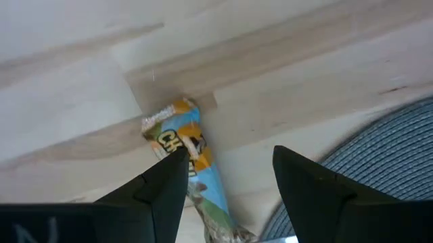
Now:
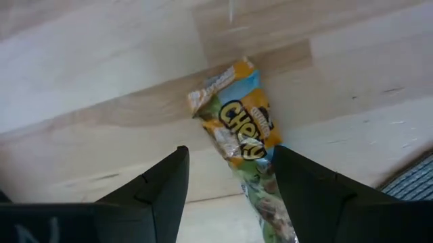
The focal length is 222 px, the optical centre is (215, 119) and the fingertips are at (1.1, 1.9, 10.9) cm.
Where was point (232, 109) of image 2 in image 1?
[168, 135]
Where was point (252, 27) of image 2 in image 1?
[171, 85]
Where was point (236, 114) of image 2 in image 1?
[170, 139]
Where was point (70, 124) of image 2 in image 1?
[34, 161]
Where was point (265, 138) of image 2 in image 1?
[195, 160]
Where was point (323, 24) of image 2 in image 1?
[219, 82]
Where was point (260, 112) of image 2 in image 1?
[190, 140]
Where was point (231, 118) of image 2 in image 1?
[166, 141]
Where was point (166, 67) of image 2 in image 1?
[110, 114]
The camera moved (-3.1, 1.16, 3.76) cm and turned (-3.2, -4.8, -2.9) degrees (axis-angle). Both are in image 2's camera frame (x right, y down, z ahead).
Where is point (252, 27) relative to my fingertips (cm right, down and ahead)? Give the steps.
In image 1: (171, 85)
Lens distortion: small
Corrected for the turn = (171, 85) rotated by (3.2, 4.8, 2.9) degrees = (192, 71)
Shift in x = 192 - 252 = -60 px
Pixels from centre = 192 - 215 = -23 px
Depth = (focal length · move right - pixels from centre · move ahead) / shift = (222 · (-3.1) - (-23) · 3.76) / (-60) = (-688.2 - (-86.48)) / (-60) = -601.72 / (-60) = 10.0 cm
Right of the camera = (x - centre x) · depth / focal length = (252 - 215) · 10.0 / 222 = 1.7 cm
Down from the camera = (y - centre y) · depth / focal length = (27 - 119) · 10.0 / 222 = -4.1 cm
Offset = (right, down, depth) - fingertips = (1.7, -4.1, 10.0) - (1.1, 1.9, 10.9) = (0.6, -6.0, -0.9) cm
Is that point where the fingertips would close? no
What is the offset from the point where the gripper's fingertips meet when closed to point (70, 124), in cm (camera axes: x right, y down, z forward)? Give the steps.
In image 1: (34, 161)
Lens distortion: small
Corrected for the turn = (34, 161) rotated by (3.2, 4.8, 2.9) degrees = (63, 138)
Shift in y = 138 - 124 = 14 px
Pixels from centre = 138 - 119 = 19 px
Depth = (focal length · move down - pixels from centre · move ahead) / shift = (222 · 1.16 - 19 · 3.76) / 14 = (257.52 - 71.44) / 14 = 186.08 / 14 = 13.3 cm
Right of the camera = (x - centre x) · depth / focal length = (70 - 215) · 13.3 / 222 = -8.7 cm
Down from the camera = (y - centre y) · depth / focal length = (124 - 119) · 13.3 / 222 = 0.3 cm
Offset = (right, down, depth) - fingertips = (-8.7, 0.3, 13.3) - (1.1, 1.9, 10.9) = (-9.8, -1.6, 2.4) cm
Is that point where the fingertips would close? no
